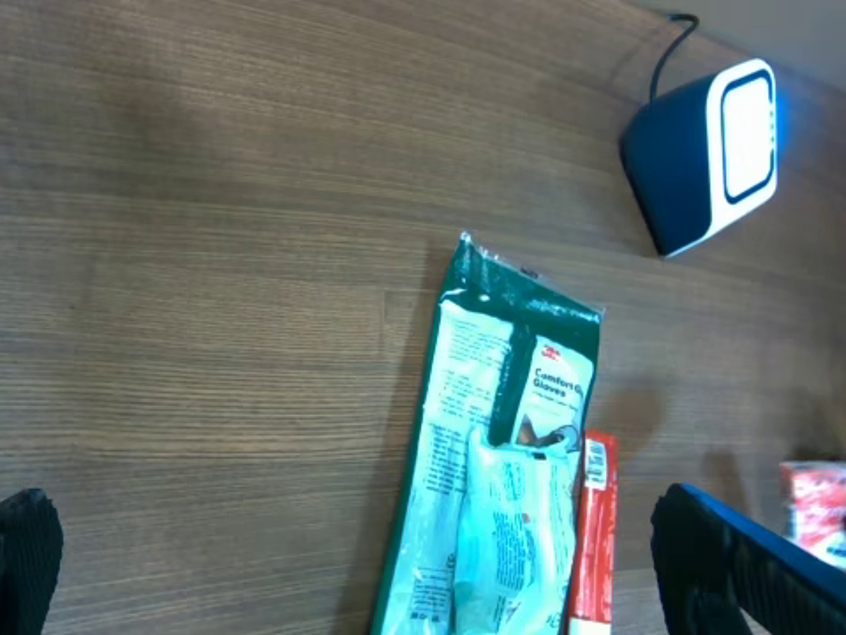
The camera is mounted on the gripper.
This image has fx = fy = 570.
- In this image, should the gripper shift left or right to widen the gap between itself and the packet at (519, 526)?
- Left
- If the gripper wants to line up with the barcode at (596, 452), which way should it move laterally?
- Right
- robot gripper, avoid the packet: which vertical image direction?
- Up
